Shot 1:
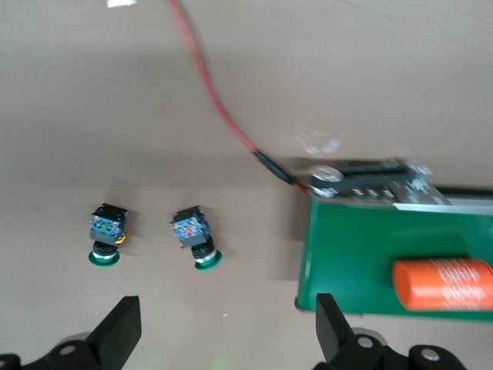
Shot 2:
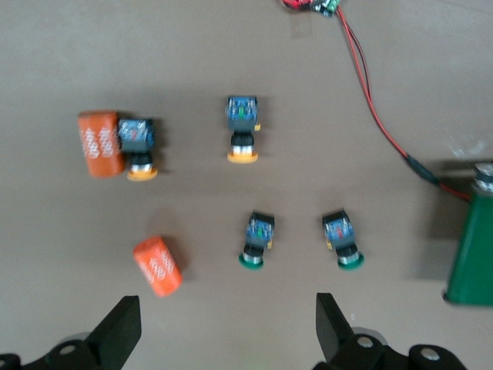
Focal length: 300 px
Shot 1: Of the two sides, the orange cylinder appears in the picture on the right.
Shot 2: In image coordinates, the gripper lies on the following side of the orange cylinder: right.
